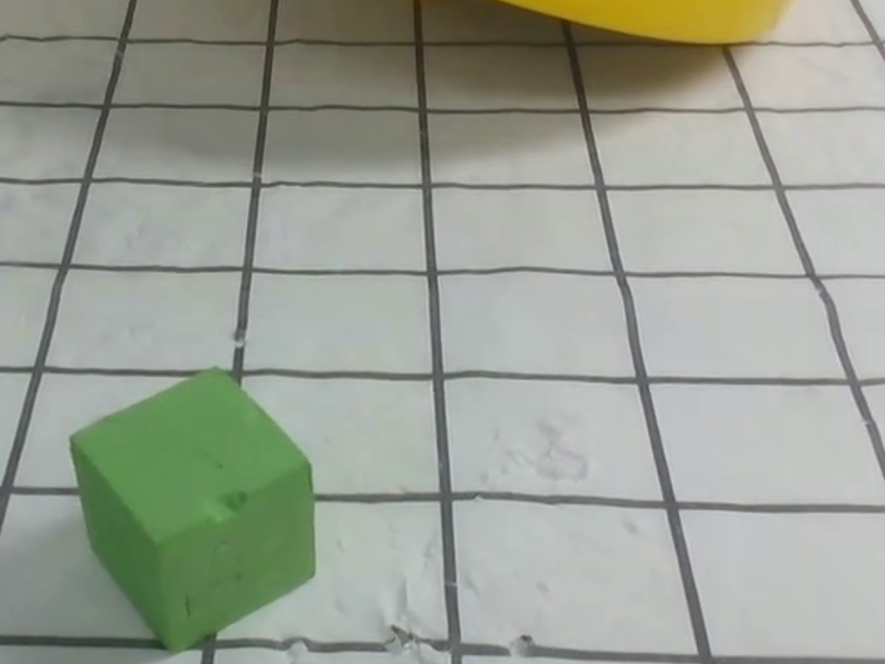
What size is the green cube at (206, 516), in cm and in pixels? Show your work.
Real size ≈ 4.8 cm
Endpoints: (142, 400), (258, 608)
Size in pixels = sqrt((258 - 142)^2 + (608 - 400)^2) = 238 px
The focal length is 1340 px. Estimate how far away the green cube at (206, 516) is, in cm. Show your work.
Distance = focal length * real size / size in pixels = 1340 * 4.8 / 238 = 27.0 cm
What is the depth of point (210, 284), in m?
0.351
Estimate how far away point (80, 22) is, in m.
0.454
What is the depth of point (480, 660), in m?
0.264
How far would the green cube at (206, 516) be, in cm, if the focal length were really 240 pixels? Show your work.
Distance = focal length * real size / size in pixels = 240 * 4.8 / 238 = 4.8 cm
